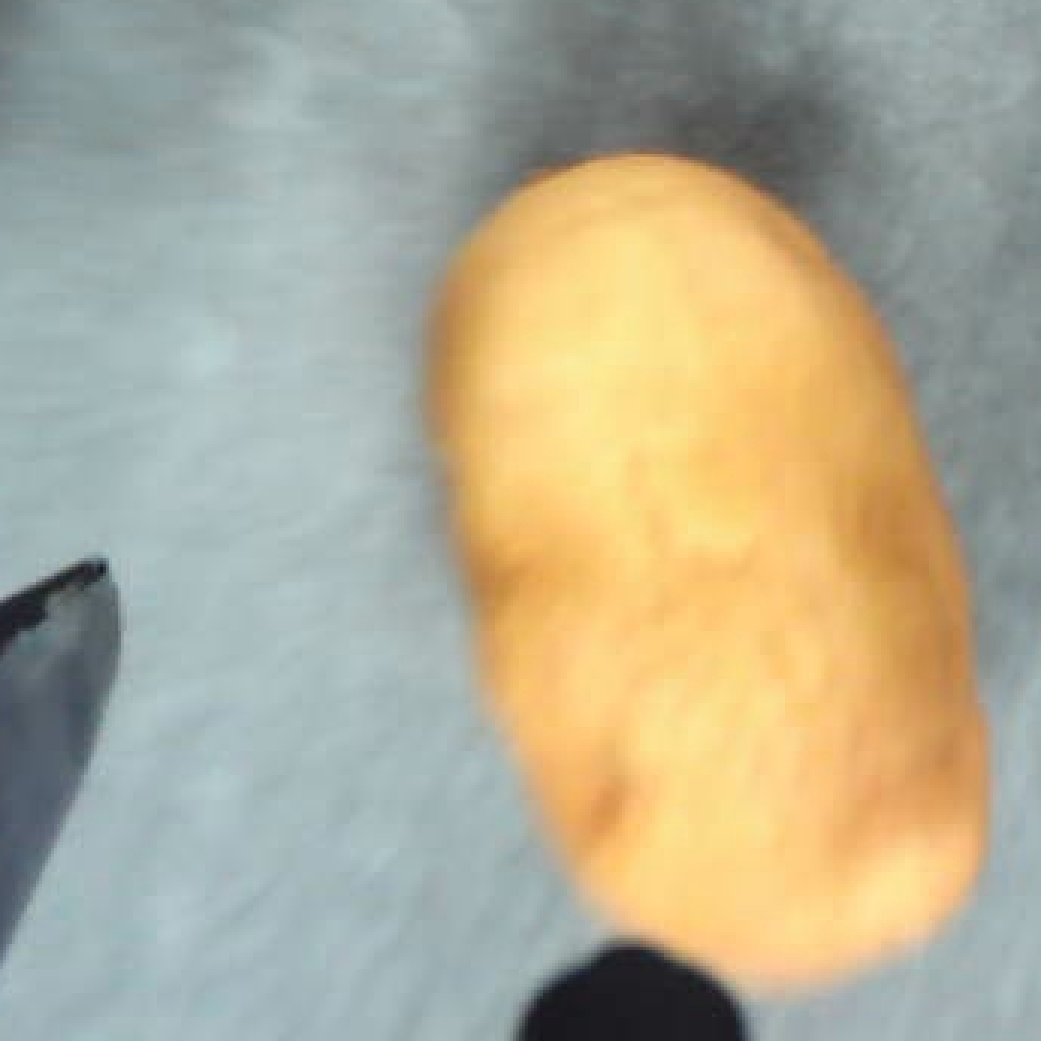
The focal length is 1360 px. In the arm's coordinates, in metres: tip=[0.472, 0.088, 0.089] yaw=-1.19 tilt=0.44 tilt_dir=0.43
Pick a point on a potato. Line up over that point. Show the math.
Potato: at (701, 553)
Where the gripper would land: (627, 639)
Error right in the image ≈ 0.007 m
Error up in the image ≈ 0.008 m
Image right, in the arm's axes = (cos(yaw), sin(yaw)) = (cos(-1.19), sin(-1.19)) = (0.372, -0.928)
Image up, in the arm's axes = (-sin(yaw), cos(yaw)) = (0.928, 0.372)
Move = error right · image right + error up · image up = 0.007 · (0.372, -0.928) + 0.008 · (0.928, 0.372) = (0.010, -0.004) m
Goal = tip + move = (0.472, 0.088) + (0.010, -0.004) = (0.482, 0.084) m
Distance to move = √(0.010² + (-0.004)²) = 0.011 m
Already lined up (within 0.02 m)? 0.011 < 0.02, so yes
